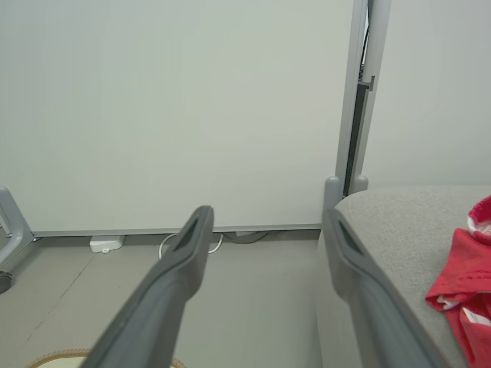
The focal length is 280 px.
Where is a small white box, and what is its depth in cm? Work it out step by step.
Pixel: (104, 243)
Opposite edges: (90, 245), (122, 243)
Span in the image = √((122 − 90)² + (245 − 243)²) = 32 px
Real span ≈ 9.7 cm
Depth = focal length × real span / span in the image = 280 × 9.7 / 32 = 84.9 cm
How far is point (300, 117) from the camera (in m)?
0.685
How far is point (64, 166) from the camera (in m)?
0.739
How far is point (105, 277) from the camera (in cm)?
78.8
